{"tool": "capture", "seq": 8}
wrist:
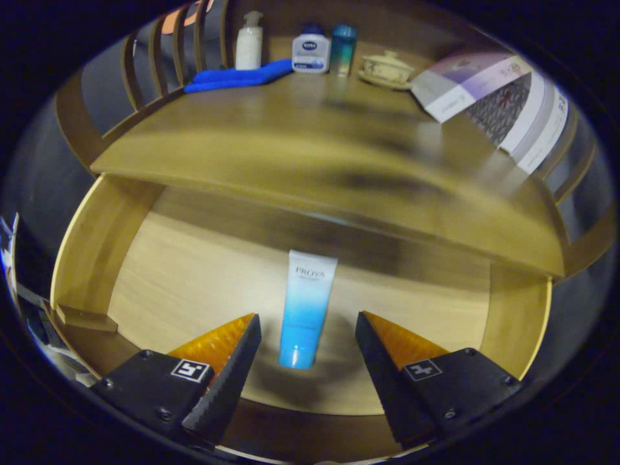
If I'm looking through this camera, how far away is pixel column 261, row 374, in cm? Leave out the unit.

15.1

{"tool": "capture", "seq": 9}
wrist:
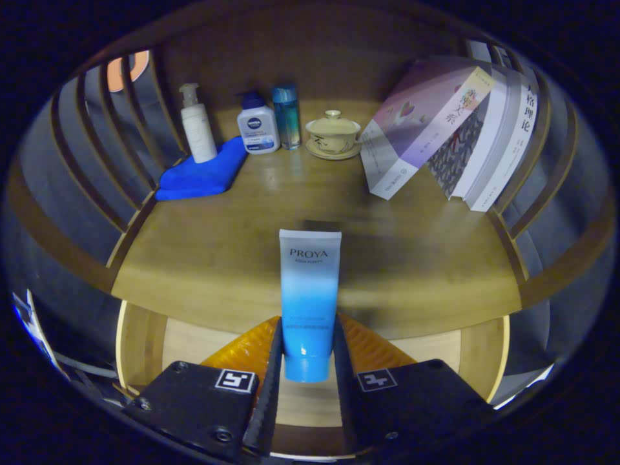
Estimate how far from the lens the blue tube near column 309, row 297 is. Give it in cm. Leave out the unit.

12.2

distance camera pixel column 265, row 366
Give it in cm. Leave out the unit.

7.5

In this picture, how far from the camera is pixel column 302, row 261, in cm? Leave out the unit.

12.6

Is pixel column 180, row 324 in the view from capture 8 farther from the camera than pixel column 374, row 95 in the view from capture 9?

No

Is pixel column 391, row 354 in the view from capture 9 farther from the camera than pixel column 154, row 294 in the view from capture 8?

No

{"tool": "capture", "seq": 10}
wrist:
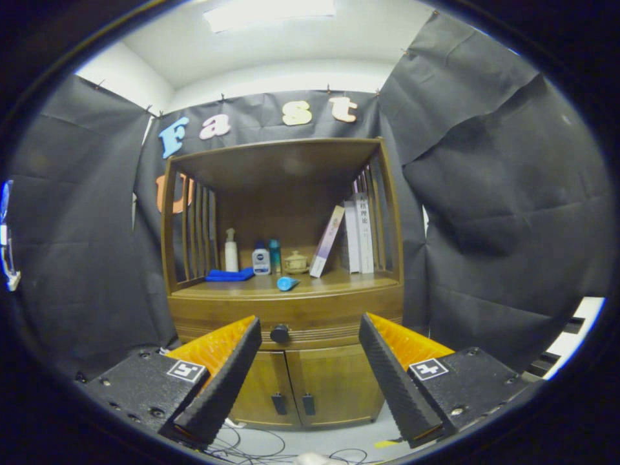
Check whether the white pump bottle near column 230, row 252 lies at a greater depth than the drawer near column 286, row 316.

Yes

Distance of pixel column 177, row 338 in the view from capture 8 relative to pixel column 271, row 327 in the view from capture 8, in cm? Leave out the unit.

10.6

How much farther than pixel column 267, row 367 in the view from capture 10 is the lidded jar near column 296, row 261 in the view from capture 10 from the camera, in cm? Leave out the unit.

36.6

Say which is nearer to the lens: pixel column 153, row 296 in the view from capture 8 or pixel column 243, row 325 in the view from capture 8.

pixel column 243, row 325 in the view from capture 8

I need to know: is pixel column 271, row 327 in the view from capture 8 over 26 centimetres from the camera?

No

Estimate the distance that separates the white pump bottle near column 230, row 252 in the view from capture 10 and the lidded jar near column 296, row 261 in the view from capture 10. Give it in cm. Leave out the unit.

25.9

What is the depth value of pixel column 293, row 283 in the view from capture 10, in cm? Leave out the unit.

50.8

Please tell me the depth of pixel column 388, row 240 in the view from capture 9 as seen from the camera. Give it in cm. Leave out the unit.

24.0

